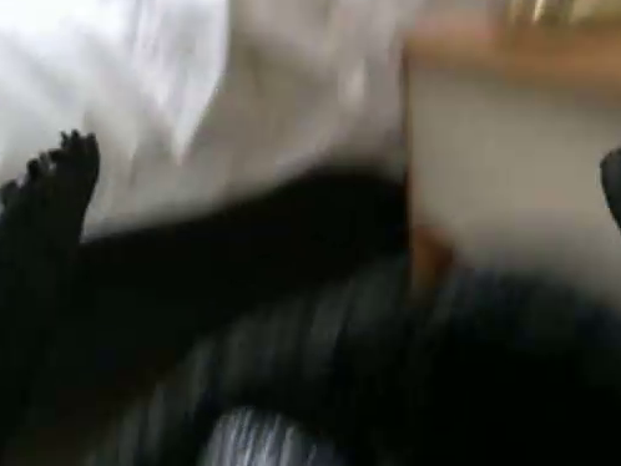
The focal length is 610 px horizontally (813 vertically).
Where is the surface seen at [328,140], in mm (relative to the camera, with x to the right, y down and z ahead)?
(19, -79, 676)

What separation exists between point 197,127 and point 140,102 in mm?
77

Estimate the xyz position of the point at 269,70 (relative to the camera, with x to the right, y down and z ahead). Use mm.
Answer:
(-41, -123, 602)

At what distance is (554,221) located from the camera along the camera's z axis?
1.652ft

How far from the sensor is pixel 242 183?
0.674 meters

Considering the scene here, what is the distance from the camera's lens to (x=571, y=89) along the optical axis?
44.4cm

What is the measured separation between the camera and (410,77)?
68.2 cm

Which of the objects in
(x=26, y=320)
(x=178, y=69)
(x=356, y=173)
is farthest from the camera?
(x=356, y=173)

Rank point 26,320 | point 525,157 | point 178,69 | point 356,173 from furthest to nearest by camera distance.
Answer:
point 356,173, point 178,69, point 525,157, point 26,320

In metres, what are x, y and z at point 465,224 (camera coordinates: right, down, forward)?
(0.162, -0.008, 0.641)

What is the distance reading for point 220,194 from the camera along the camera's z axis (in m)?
0.674

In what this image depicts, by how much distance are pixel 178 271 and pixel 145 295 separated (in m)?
0.051

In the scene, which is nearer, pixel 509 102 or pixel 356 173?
pixel 509 102

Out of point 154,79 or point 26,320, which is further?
point 154,79

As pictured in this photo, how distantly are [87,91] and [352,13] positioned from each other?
0.945 feet

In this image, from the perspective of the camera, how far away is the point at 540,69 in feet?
1.518

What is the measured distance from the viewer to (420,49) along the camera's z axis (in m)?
0.637

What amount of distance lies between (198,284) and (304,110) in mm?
262

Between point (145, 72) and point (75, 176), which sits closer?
point (75, 176)

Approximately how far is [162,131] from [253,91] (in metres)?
0.107

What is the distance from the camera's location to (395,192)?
83.4 cm

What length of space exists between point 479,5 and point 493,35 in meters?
0.280

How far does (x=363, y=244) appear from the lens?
2.727 feet
